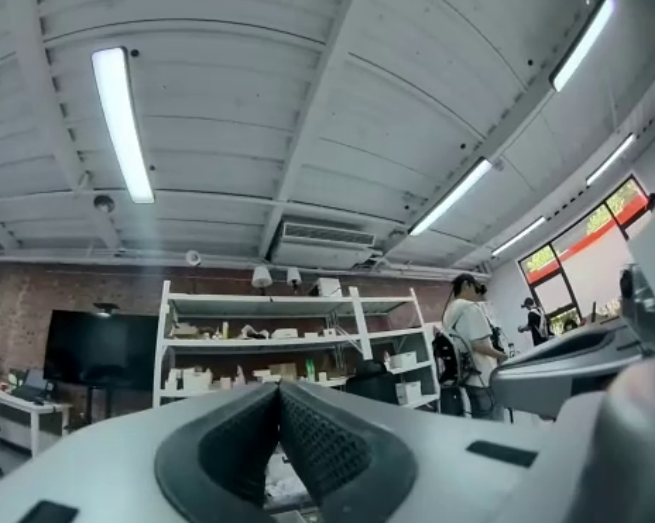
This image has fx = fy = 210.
**Question:** In three-dimensional space, how far apart are the surface at (357, 192) and the surface at (403, 300)? Tell me briefly.
**Answer:** Just about 4.8 ft.

**Question:** Report the depth value at the surface at (110, 351). Tell me briefly.
**Answer:** 3.8 ft.

**Question:** I'm trying to tell which is farther from the camera, the surface at (335, 195) or the surface at (182, 341). Answer in a sentence.
**Answer:** The surface at (335, 195) is farther.

**Question:** Estimate depth: the surface at (192, 258). Answer in a sentence.
**Answer:** It's about 5.9 ft away.

**Question:** Tell me if the surface at (206, 137) is nearer to the camera than 3 ft. Yes or no?
**Answer:** No

**Question:** Tell me how far into the scene the surface at (357, 192) sits, measured from the camera. Tell me briefly.
**Answer:** 8.0 ft from the camera.

